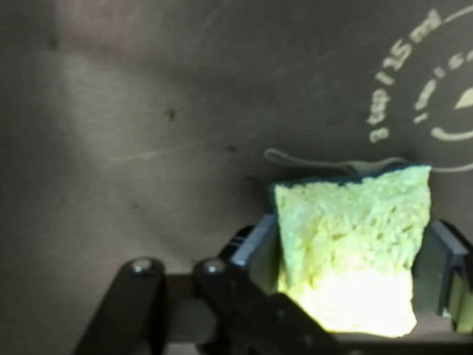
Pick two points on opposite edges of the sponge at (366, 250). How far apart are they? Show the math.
Real size ≈ 4.5 cm
Edge pixels: (283, 250), (418, 250)
Apparent size = 418 - 283 = 135 px
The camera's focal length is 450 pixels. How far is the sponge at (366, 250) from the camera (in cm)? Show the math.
Depth = focal length * real size / apparent size = 450 * 4.5 / 135 = 15.0 cm
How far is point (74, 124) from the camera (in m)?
0.135
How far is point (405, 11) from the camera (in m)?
0.121
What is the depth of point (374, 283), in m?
0.150
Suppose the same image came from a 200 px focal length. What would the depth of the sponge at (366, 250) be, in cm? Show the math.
Depth = focal length * real size / apparent size = 200 * 4.5 / 135 = 6.7 cm
